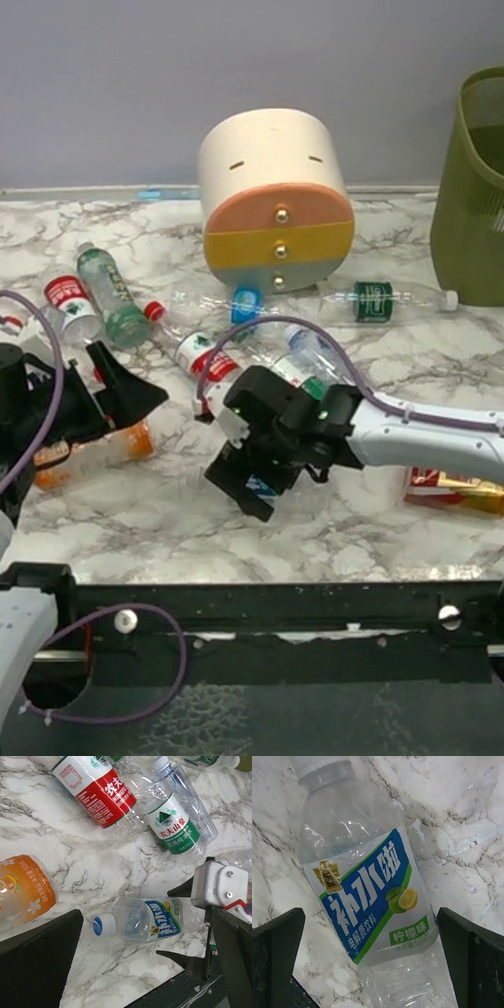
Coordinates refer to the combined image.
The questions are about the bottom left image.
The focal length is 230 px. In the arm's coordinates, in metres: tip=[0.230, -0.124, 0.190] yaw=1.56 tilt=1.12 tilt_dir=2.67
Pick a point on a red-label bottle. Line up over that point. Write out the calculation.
Red-label bottle: at (95, 787)
Where the gripper would land: (50, 906)
Error right in the image ≈ 0.028 m
Error up in the image ≈ 0.141 m
Image right, in the arm's axes = (cos(yaw), sin(yaw)) = (cos(1.56), sin(1.56)) = (0.011, 1.000)
Image up, in the arm's axes = (-sin(yaw), cos(yaw)) = (-1.000, 0.011)
Move = error right · image right + error up · image up = 0.028 · (0.011, 1.000) + 0.141 · (-1.000, 0.011) = (-0.141, 0.030) m
New position = tip + move = (0.230, -0.124) + (-0.141, 0.030) = (0.089, -0.094) m
Distance to move = √((-0.141)² + 0.030²) = 0.144 m
Lined up before moving (within 0.02 m)? 0.144 ≥ 0.02, so no
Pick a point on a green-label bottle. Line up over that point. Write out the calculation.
Green-label bottle: at (174, 824)
Where the gripper would land: (50, 906)
Error right in the image ≈ 0.168 m
Error up in the image ≈ 0.128 m
Image right, in the arm's axes = (cos(yaw), sin(yaw)) = (cos(1.56), sin(1.56)) = (0.011, 1.000)
Image up, in the arm's axes = (-sin(yaw), cos(yaw)) = (-1.000, 0.011)
Move = error right · image right + error up · image up = 0.168 · (0.011, 1.000) + 0.128 · (-1.000, 0.011) = (-0.126, 0.169) m
New position = tip + move = (0.230, -0.124) + (-0.126, 0.169) = (0.104, 0.045) m
Distance to move = √((-0.126)² + 0.169²) = 0.211 m
Lined up before moving (within 0.02 m)? 0.211 ≥ 0.02, so no
